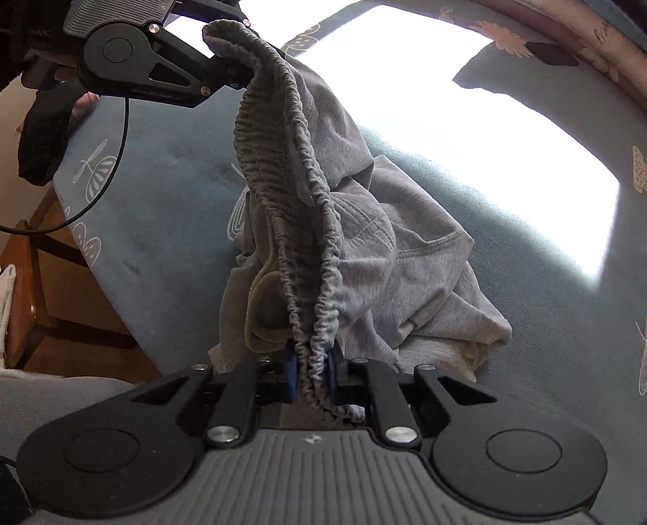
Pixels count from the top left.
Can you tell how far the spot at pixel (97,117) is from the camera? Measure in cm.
Looks like 53.6 centimetres.
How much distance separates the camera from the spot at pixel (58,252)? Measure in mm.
It's roughly 712 millimetres from the lens.
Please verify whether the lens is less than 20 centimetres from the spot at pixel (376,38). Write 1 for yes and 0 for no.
0
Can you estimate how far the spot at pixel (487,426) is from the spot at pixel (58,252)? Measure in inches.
About 43.2 inches.
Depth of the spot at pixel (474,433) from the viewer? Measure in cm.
5.3 centimetres.
